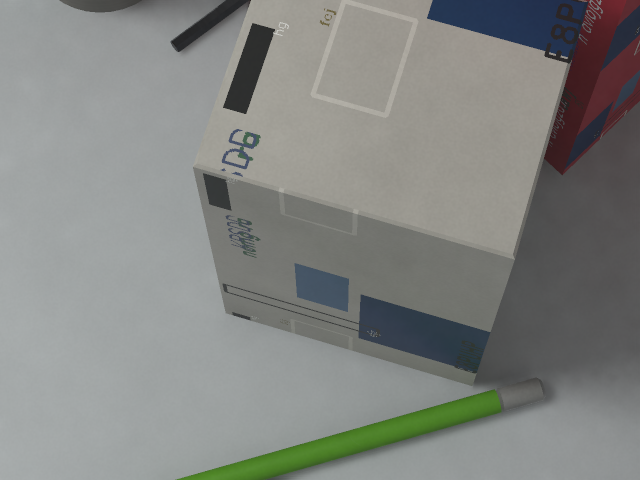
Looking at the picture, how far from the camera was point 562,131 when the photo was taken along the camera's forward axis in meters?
0.519

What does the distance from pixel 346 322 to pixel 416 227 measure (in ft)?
0.333

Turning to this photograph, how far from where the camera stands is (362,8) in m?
0.420

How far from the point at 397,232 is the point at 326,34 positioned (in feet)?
0.169

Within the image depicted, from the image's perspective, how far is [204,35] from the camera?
0.562 meters

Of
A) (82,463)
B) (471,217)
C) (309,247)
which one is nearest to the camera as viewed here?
(471,217)

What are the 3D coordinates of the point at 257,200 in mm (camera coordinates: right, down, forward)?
(-15, -10, 418)

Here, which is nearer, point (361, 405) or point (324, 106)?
point (324, 106)

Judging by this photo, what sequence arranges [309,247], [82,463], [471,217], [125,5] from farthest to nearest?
[125,5]
[82,463]
[309,247]
[471,217]

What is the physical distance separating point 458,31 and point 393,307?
87mm

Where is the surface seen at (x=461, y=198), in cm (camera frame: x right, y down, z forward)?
(3.3, -1.0, 40.5)

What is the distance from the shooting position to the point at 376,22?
1.375ft

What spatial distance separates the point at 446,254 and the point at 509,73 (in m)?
0.046

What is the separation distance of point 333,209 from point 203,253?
139mm

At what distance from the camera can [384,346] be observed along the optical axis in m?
0.513

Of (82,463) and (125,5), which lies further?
(125,5)

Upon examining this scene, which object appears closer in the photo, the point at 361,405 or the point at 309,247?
the point at 309,247

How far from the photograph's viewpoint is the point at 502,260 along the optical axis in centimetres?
40.5

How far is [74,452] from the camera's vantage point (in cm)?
52.1

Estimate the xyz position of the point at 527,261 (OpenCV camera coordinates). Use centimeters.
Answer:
(6.4, 0.7, 53.8)

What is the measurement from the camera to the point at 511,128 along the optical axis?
41.0 centimetres

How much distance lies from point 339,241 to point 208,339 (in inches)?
4.47

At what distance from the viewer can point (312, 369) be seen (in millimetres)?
528
